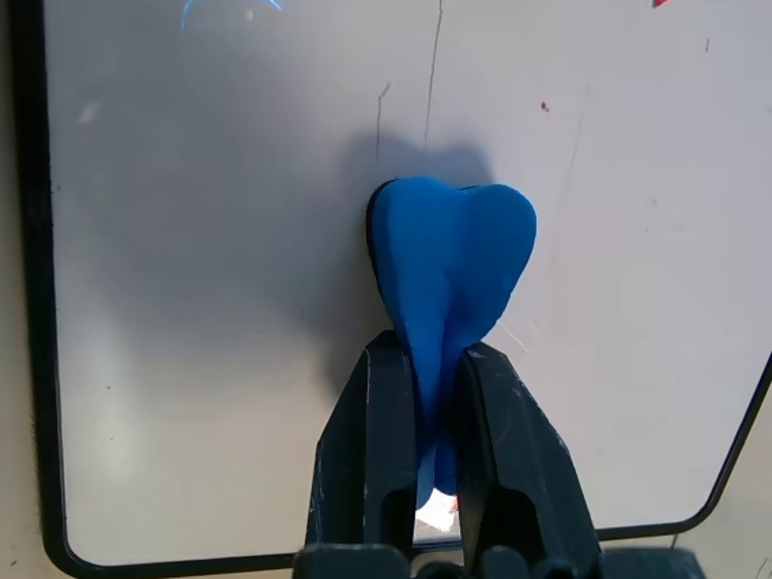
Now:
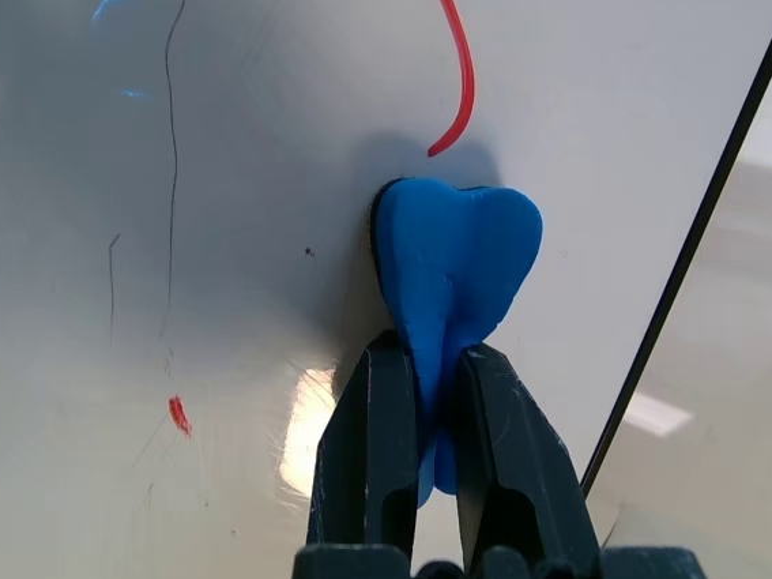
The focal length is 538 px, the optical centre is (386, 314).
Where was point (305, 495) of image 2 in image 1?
hidden
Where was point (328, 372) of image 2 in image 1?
hidden
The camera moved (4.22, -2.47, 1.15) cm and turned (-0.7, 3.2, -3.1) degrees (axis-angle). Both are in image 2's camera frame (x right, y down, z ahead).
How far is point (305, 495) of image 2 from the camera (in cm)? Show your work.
Match in image 1: hidden, so can't triangulate
Estimated depth ≈ 15.5 cm
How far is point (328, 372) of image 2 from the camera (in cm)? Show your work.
Match in image 1: hidden, so can't triangulate
Estimated depth ≈ 14.3 cm
